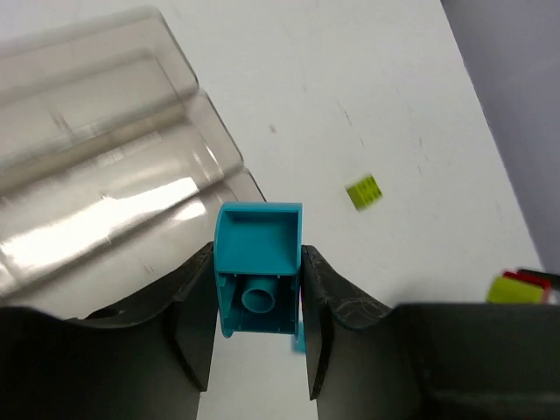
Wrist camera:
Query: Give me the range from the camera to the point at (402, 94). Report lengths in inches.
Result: approximately 19.4 inches
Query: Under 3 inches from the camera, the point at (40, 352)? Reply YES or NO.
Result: YES
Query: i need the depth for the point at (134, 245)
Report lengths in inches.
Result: approximately 12.7 inches
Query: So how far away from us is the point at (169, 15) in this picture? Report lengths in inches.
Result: approximately 14.5 inches
